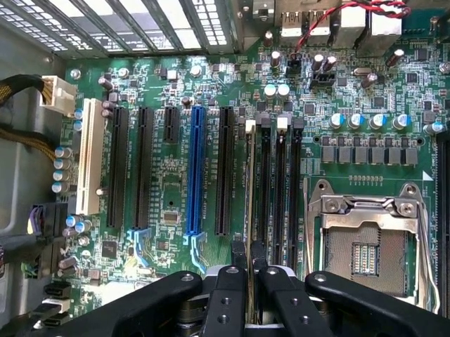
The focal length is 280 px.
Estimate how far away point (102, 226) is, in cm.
21.1
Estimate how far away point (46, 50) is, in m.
0.21
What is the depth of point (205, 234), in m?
0.20
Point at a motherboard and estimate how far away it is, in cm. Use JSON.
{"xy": [302, 152], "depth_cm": 19.2}
